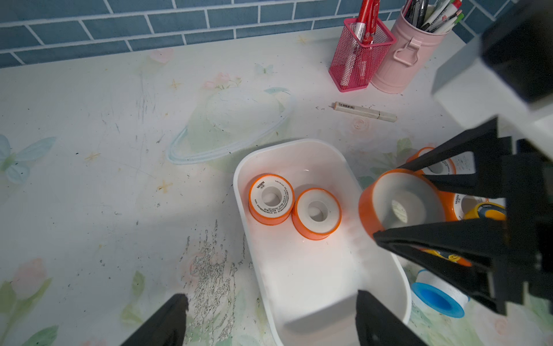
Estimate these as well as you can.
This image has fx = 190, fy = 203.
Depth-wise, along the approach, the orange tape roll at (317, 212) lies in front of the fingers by 189mm.
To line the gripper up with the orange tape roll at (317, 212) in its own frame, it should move 74mm right and 85mm down.
